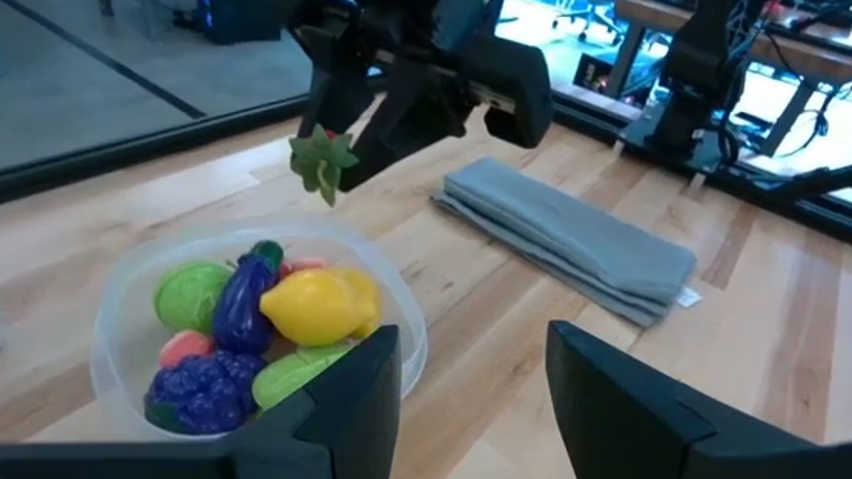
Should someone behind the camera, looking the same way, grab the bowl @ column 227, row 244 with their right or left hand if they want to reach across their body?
right
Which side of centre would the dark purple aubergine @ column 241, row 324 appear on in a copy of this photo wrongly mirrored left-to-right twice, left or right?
left
